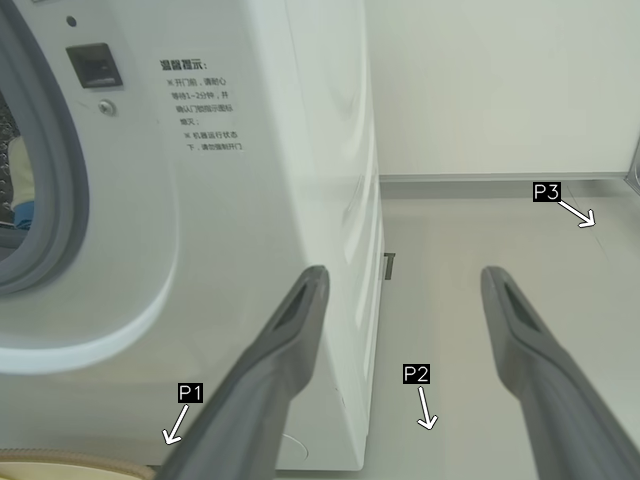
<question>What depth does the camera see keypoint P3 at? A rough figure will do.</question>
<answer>78 cm</answer>
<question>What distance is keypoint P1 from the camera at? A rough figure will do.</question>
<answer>41 cm</answer>
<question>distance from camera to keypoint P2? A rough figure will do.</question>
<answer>47 cm</answer>
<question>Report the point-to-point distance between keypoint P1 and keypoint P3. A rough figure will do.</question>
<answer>87 cm</answer>
